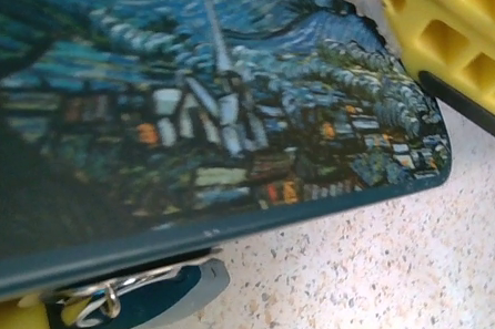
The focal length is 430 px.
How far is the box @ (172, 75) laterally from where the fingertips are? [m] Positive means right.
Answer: -0.019
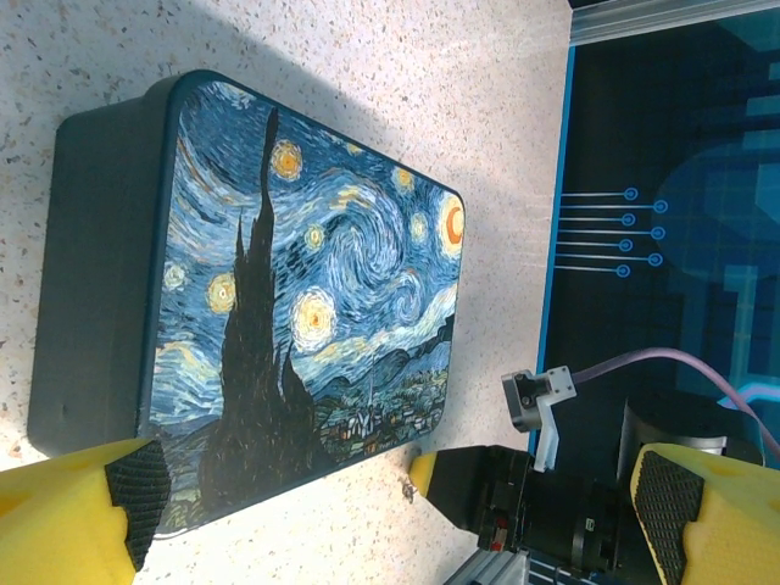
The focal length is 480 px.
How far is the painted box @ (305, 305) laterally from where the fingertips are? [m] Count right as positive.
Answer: -0.032
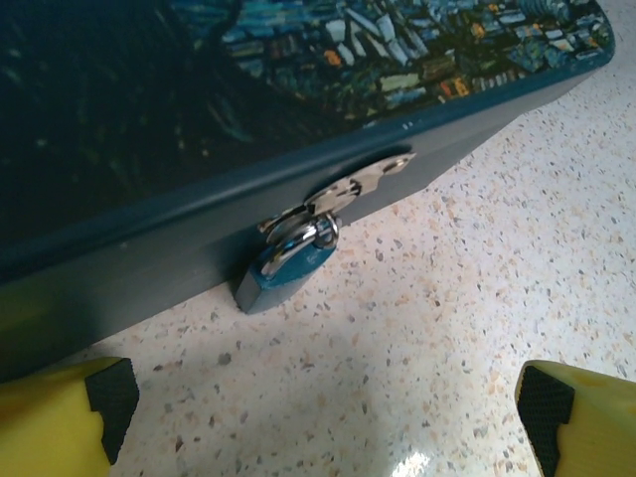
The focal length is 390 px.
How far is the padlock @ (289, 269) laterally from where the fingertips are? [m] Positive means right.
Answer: -0.008
